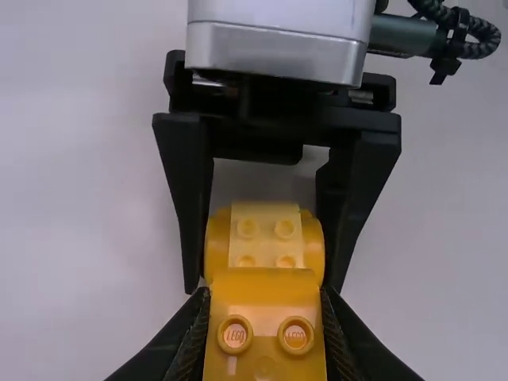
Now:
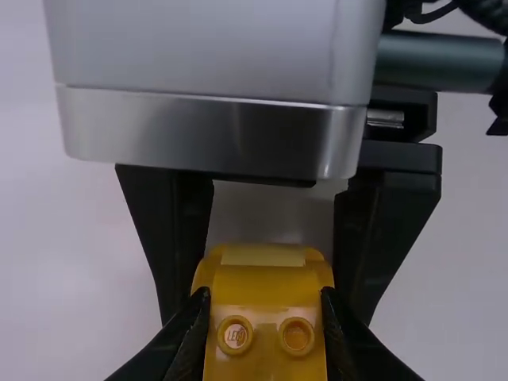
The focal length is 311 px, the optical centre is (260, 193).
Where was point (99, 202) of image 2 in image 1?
[100, 187]
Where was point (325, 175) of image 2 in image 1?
moved
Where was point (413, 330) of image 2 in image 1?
[377, 283]
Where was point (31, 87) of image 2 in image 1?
[25, 87]
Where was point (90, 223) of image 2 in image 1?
[92, 205]
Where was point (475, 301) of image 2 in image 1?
[423, 259]
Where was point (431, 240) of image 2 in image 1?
[388, 214]
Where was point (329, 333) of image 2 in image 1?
on the gripper
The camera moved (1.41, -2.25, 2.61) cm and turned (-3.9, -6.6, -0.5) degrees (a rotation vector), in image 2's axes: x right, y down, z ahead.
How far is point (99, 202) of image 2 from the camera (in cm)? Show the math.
In image 1: (100, 187)
Lens distortion: small
Without the rotation = (100, 187) rotated by (3.9, 6.6, 0.5) degrees = (143, 165)
Shift in x = 143 - 99 = 44 px
Pixels from centre = 143 - 260 = -117 px
Depth = (focal length · move right - pixels from centre · move ahead) / shift = (311 · 1.41 - (-117) · 2.61) / 44 = (438.51 - (-305.37)) / 44 = 743.88 / 44 = 16.9 cm
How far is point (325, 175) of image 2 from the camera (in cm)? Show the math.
In image 1: it moved, so can't triangulate
Depth by eye ≈ 5.8 cm
